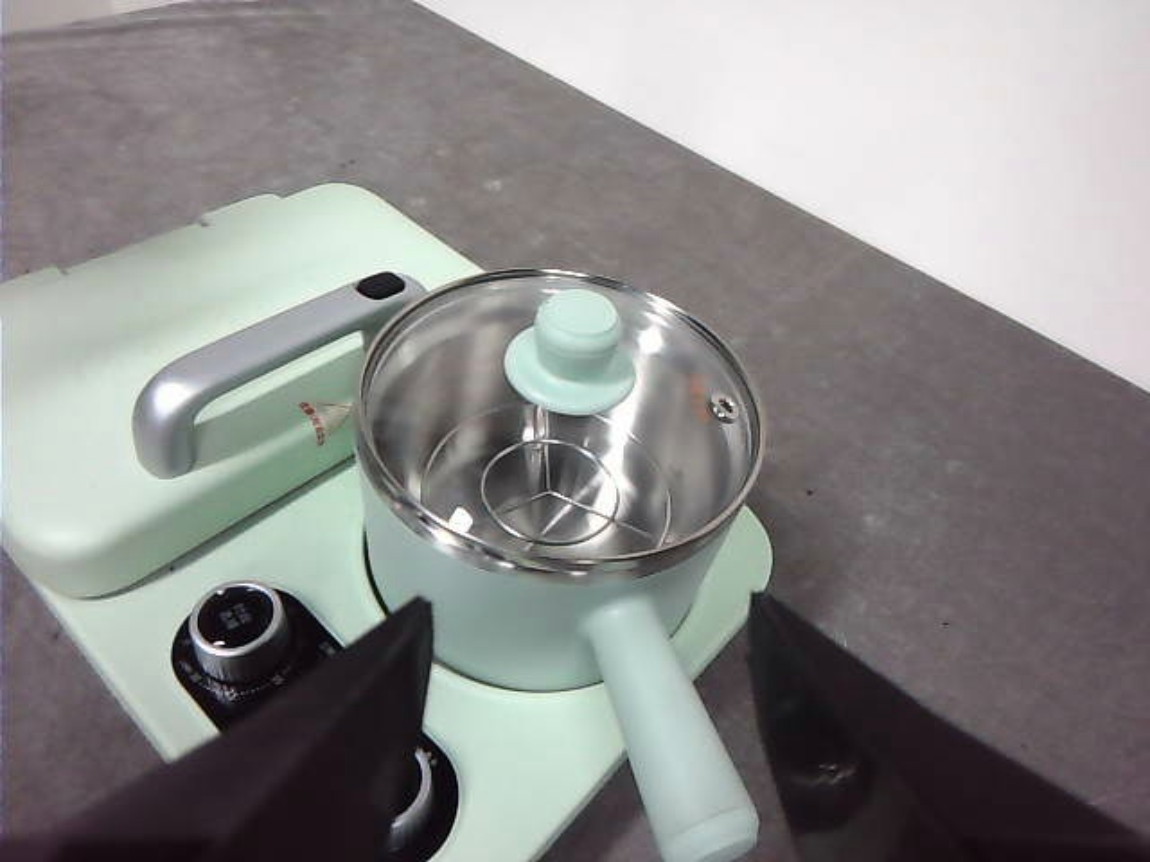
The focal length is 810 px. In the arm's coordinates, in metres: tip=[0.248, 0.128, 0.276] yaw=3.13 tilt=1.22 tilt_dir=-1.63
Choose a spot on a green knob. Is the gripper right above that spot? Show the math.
Green knob: pixel (565, 363)
Where the gripper would land: below the picture
Error right in the picture ≈ -0.002 m
Error up in the picture ≈ 0.155 m
Picture right, in the arm's axes = (cos(yaw), sin(yaw)) = (cos(3.13), sin(3.13)) = (-1.000, 0.012)
Picture up, in the arm's axes = (-sin(yaw), cos(yaw)) = (-0.012, -1.000)
Move = error right × picture right + error up × picture up = -0.002 × (-1.000, 0.012) + 0.155 × (-0.012, -1.000) = (0.000, -0.155) m
Target = tip + move = (0.248, 0.128) + (0.000, -0.155) = (0.248, -0.027) m
Length of the move = √(0.000² + (-0.155)²) = 0.155 m
Lined up (within 0.02 m)? 0.155 ≥ 0.02, so no
